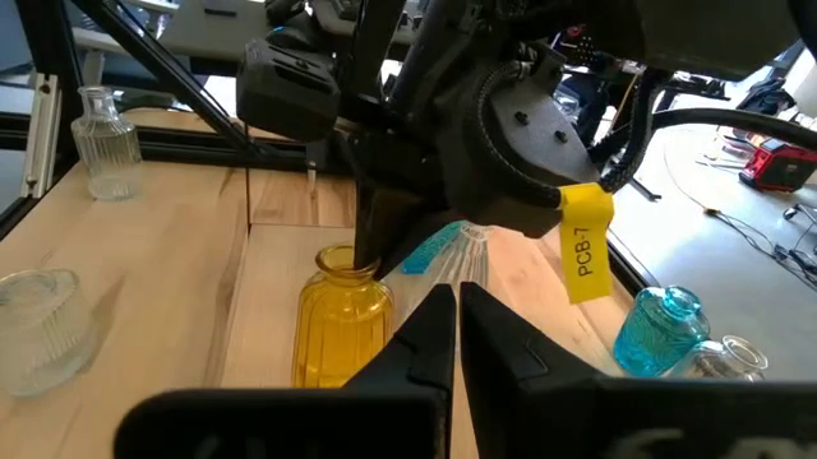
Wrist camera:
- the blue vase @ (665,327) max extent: 10.4 centimetres
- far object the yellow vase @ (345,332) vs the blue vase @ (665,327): the blue vase
